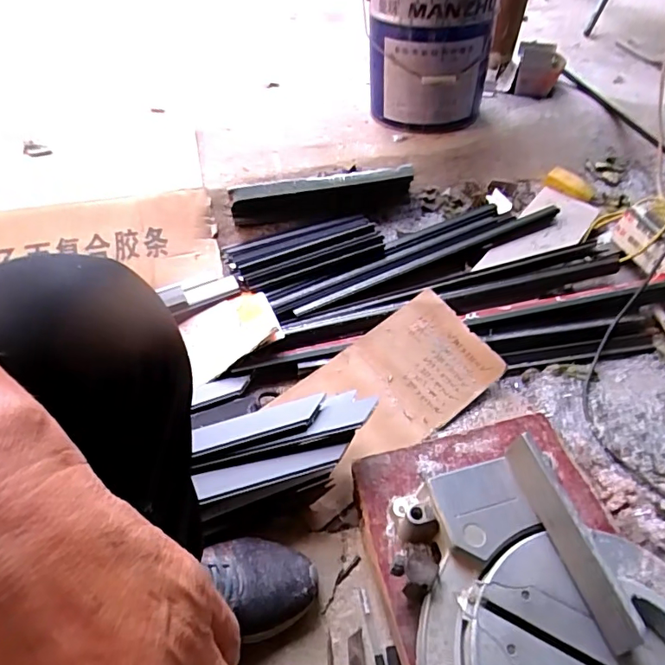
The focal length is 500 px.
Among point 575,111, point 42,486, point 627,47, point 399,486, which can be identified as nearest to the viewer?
point 42,486

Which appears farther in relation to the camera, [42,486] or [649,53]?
[649,53]

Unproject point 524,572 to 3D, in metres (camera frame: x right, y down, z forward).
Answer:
(0.209, 0.261, 0.544)

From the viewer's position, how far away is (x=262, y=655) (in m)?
0.585

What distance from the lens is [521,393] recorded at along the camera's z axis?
2.636 ft

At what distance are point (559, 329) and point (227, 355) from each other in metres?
0.553

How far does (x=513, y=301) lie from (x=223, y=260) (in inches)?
20.77

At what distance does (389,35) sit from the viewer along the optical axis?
1.018 meters

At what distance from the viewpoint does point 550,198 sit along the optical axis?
41.24 inches

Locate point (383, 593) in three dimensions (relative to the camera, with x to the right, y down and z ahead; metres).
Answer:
(0.061, 0.312, 0.602)

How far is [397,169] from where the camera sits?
3.225 feet

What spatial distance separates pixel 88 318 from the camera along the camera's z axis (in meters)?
0.305

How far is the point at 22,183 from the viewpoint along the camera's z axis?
174.3cm

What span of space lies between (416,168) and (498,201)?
0.187m

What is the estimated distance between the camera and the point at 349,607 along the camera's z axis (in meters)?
0.613

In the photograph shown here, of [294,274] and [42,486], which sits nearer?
[42,486]

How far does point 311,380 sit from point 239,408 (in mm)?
132

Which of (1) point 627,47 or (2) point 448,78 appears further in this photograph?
(1) point 627,47

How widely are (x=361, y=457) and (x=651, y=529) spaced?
376 mm

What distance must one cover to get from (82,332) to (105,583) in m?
0.181

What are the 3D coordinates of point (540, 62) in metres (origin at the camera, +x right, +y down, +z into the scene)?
(0.499, -0.649, 1.198)

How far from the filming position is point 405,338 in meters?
0.810

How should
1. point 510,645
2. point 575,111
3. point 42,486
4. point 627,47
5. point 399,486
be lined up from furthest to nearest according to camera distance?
1. point 627,47
2. point 575,111
3. point 399,486
4. point 510,645
5. point 42,486
